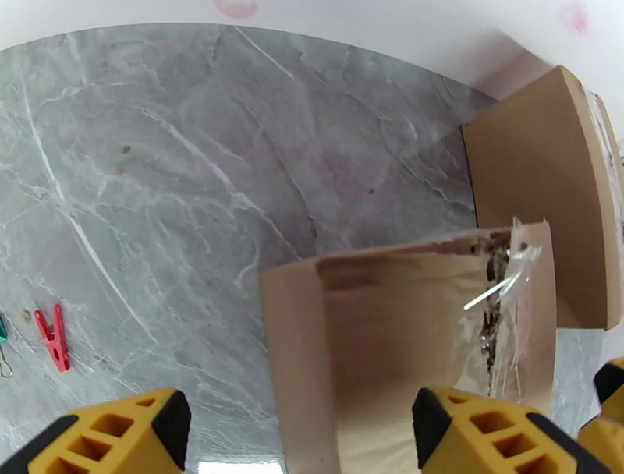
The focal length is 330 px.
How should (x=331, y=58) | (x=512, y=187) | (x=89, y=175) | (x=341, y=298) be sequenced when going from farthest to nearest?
1. (x=331, y=58)
2. (x=512, y=187)
3. (x=89, y=175)
4. (x=341, y=298)

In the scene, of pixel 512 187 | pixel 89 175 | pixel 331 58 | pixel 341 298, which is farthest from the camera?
pixel 331 58

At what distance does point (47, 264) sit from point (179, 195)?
13.7cm

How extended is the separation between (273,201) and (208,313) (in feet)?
0.343

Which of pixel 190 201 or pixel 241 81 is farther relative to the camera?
pixel 241 81

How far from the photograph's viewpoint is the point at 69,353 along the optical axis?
0.208 m

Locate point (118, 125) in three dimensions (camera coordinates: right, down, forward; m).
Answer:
(-0.165, -0.105, 0.241)

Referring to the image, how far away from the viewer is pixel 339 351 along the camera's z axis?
10.0 cm

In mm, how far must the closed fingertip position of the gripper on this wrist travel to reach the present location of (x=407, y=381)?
36

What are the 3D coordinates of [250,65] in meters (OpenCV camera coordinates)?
(-0.052, -0.173, 0.279)

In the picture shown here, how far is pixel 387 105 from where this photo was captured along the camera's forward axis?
0.313 metres

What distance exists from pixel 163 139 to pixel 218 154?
51mm

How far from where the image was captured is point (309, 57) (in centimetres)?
29.7

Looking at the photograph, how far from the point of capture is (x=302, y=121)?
0.937 feet

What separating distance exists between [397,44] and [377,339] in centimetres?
33.3

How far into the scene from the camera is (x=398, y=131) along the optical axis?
0.312m

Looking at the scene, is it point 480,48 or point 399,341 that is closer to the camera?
point 399,341

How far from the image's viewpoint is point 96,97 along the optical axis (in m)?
0.236

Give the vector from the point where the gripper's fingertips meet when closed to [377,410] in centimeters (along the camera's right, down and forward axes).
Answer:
(2.3, 0.9, 1.0)

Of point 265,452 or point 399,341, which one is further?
point 265,452

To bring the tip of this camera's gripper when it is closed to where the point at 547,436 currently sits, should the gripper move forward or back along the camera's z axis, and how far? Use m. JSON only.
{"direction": "back", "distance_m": 0.041}

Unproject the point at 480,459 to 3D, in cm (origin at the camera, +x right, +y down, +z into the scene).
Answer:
(3.8, 4.6, 5.0)

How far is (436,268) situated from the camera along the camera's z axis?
10.9cm

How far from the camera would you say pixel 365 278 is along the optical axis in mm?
104

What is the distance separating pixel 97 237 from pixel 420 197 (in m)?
0.297

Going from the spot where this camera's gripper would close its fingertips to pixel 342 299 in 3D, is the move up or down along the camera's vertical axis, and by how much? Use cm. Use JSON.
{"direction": "up", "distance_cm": 3.1}

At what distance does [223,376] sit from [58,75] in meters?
0.340
